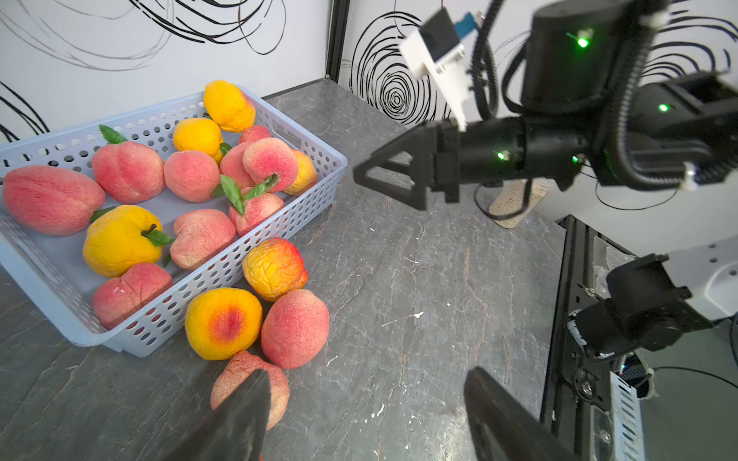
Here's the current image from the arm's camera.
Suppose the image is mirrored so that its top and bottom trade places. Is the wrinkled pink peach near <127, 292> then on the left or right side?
left
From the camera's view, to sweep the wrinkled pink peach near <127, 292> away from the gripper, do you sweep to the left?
yes
